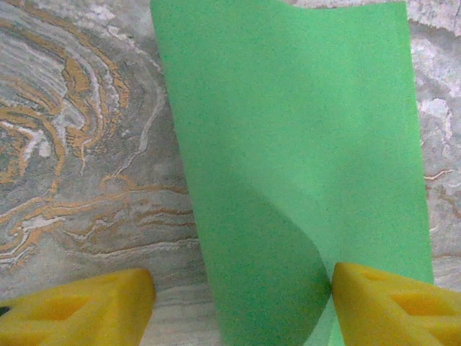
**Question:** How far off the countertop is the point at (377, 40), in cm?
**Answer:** Roughly 0.0 cm

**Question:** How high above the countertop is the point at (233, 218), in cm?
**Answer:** Roughly 1.6 cm

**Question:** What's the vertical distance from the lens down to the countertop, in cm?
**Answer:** Roughly 9.2 cm

